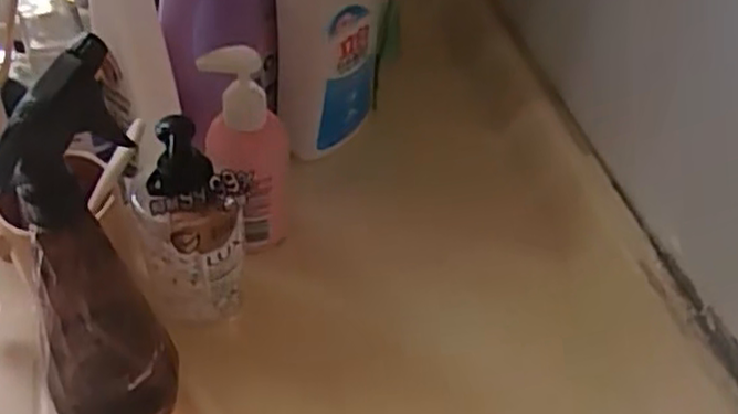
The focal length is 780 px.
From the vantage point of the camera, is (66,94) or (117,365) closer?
(66,94)

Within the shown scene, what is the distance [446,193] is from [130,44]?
0.292m

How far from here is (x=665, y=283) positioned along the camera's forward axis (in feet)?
1.884

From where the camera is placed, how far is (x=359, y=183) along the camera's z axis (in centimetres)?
70.2

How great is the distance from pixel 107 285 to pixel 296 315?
18.6cm

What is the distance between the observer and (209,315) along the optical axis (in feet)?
1.810

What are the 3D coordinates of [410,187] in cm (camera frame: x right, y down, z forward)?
(3.5, -1.6, 71.0)

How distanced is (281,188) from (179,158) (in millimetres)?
129

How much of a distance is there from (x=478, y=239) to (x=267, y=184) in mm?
201

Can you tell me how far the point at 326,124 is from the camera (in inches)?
26.49

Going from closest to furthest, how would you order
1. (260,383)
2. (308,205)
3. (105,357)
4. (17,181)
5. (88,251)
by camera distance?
1. (17,181)
2. (88,251)
3. (105,357)
4. (260,383)
5. (308,205)

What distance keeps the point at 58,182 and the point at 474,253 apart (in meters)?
0.375

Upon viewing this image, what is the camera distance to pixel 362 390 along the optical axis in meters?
0.551

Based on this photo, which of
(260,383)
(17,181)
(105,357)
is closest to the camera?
(17,181)

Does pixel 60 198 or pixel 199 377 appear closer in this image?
pixel 60 198

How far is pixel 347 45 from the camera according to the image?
2.070 ft

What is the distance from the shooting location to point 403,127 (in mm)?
751

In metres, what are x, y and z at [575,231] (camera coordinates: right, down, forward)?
(0.165, 0.022, 0.650)

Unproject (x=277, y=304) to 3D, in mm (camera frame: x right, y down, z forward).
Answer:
(-72, 76, 599)

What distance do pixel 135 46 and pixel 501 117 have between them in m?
0.327

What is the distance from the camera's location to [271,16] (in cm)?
63.0

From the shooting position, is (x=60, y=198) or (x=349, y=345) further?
(x=349, y=345)

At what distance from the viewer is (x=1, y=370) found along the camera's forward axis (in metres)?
0.522
